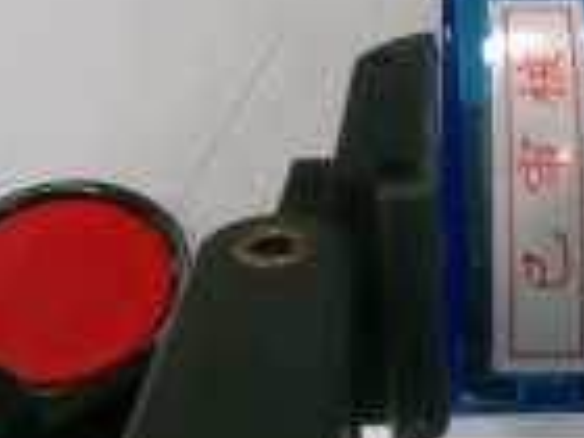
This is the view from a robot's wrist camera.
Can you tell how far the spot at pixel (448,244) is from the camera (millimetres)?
Looks like 100 millimetres.
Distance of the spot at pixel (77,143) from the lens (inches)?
Somewhere near 11.7 inches.
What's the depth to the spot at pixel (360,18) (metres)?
I'd estimate 0.332 metres.
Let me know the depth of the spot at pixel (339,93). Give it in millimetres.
Looks like 311 millimetres.
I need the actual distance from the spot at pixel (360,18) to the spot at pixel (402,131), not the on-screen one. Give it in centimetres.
They're about 24.7 centimetres apart.
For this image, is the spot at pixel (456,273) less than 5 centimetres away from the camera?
no
